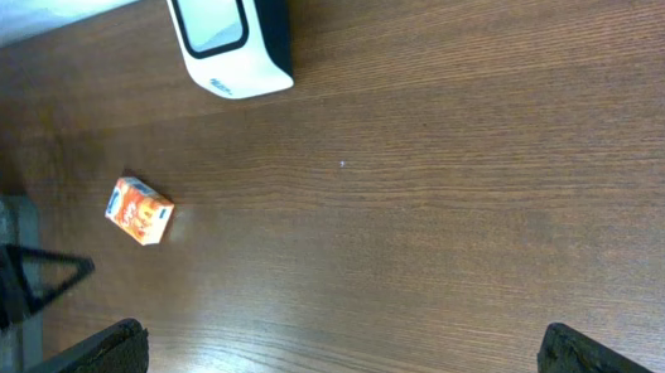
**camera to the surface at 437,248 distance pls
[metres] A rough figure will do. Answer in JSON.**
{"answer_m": 0.34}

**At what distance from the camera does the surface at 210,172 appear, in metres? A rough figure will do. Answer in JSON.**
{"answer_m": 0.46}

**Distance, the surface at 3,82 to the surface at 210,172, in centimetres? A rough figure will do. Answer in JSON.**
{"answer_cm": 46}

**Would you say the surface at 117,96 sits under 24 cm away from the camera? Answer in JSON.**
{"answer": false}

